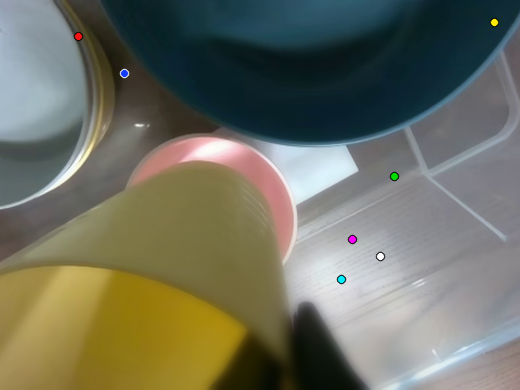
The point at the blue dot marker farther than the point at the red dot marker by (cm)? It's 5.9cm farther away.
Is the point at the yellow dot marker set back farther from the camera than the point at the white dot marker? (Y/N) N.
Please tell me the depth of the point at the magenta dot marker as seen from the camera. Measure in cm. About 25.6cm from the camera.
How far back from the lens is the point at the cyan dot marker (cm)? The depth is 26.5cm.
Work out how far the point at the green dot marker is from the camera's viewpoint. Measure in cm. Roughly 24.3cm.
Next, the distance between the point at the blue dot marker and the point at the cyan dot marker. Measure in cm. Roughly 20.7cm.
